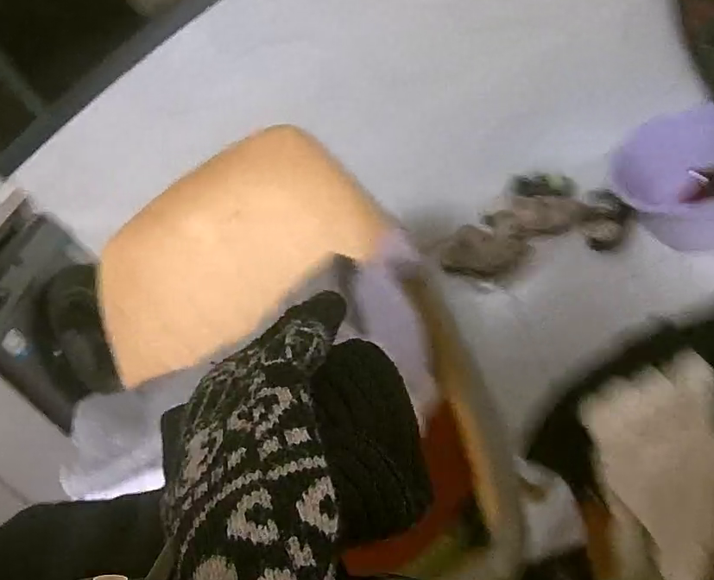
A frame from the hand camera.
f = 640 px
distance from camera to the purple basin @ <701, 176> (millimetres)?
1482 millimetres

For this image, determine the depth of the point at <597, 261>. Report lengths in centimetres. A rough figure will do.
153 centimetres

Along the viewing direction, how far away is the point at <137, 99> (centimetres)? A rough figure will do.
177 centimetres

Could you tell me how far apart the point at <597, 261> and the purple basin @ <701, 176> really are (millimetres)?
376 millimetres

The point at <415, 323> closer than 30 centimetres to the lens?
no

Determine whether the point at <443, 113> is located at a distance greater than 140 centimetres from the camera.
yes

